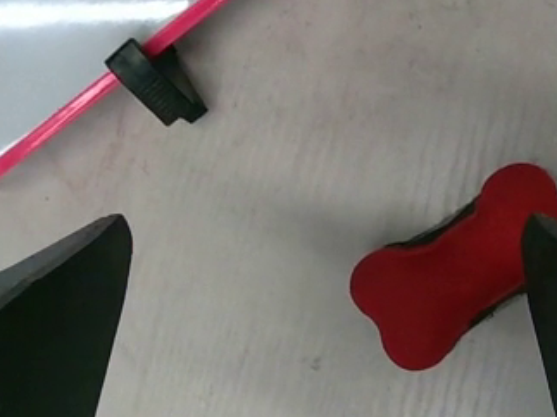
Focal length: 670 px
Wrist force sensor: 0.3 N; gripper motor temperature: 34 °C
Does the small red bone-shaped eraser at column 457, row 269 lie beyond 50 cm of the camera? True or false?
false
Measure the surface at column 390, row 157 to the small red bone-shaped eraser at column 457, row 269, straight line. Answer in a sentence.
The distance from the surface at column 390, row 157 to the small red bone-shaped eraser at column 457, row 269 is 5.1 cm.
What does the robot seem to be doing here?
It seems to be reaching for or moving an object on the table with its gripper.
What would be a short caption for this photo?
Gripper near a red bone-shaped object
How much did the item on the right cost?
I can't tell its price from a photo.
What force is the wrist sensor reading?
The wrist force sensor is reading 0.3 N.
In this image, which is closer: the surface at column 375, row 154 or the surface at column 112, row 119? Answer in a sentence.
Comparing how far the surface at column 375, row 154 and the surface at column 112, row 119 are from the camera, the nearer is the surface at column 375, row 154.
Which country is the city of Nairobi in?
Nairobi is in Kenya.
